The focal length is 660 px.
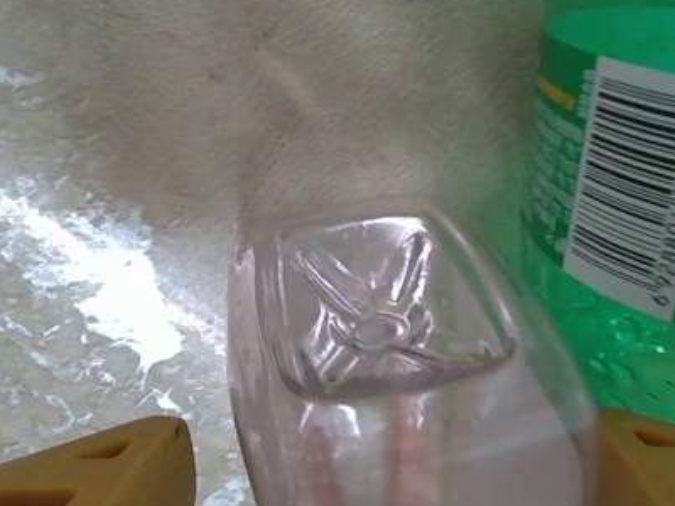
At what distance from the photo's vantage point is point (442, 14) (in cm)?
11.0

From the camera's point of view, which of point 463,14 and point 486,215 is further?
point 486,215

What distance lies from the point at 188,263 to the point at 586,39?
0.080m

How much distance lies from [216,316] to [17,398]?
42mm

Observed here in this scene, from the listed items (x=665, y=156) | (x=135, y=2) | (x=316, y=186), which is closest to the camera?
(x=665, y=156)

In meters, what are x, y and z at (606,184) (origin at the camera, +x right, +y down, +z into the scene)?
(0.035, -0.009, 0.082)

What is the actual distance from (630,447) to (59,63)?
0.098 meters

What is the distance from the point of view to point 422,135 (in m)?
0.120

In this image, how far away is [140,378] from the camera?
0.136 metres

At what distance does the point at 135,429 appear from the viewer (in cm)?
9.0

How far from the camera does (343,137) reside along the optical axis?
118mm

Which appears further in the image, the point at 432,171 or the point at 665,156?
the point at 432,171

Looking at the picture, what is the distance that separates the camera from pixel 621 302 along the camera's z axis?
86 mm

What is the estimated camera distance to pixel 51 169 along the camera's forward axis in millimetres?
112

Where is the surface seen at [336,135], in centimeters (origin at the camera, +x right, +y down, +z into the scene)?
(0.0, -2.1, 11.8)

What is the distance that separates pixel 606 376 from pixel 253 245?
6.5 centimetres

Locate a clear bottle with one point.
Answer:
[394,422]

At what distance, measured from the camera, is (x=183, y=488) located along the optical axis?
9.0cm
